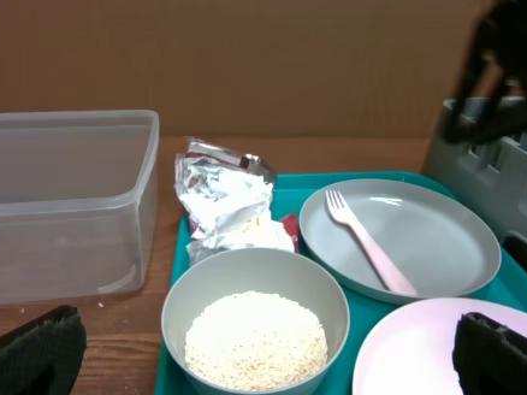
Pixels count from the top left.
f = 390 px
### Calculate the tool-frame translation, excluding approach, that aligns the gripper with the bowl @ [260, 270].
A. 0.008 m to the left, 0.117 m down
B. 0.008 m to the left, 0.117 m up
A.

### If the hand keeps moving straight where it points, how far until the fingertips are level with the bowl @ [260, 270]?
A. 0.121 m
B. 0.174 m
B.

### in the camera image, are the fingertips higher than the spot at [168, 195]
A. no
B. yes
A.

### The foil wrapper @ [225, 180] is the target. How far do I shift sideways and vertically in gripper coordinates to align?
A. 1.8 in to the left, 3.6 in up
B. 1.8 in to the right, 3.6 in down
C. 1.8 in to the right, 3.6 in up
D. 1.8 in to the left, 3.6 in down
D.

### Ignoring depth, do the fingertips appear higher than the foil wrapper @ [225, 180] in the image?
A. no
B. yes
A.

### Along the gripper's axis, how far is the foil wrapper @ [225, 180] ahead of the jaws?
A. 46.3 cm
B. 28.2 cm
B.

